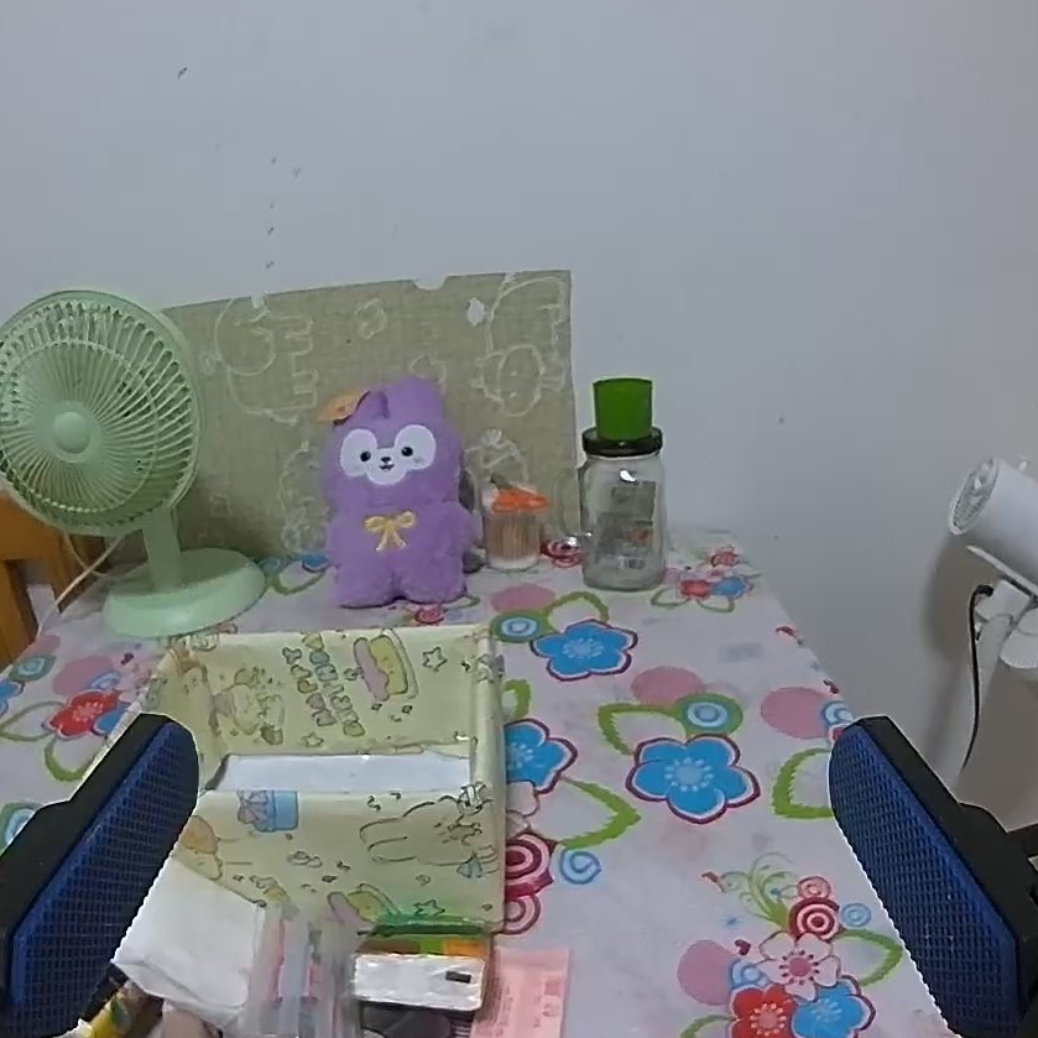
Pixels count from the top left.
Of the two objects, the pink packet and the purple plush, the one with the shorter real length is the pink packet.
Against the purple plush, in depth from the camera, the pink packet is closer.
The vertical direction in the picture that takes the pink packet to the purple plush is up.
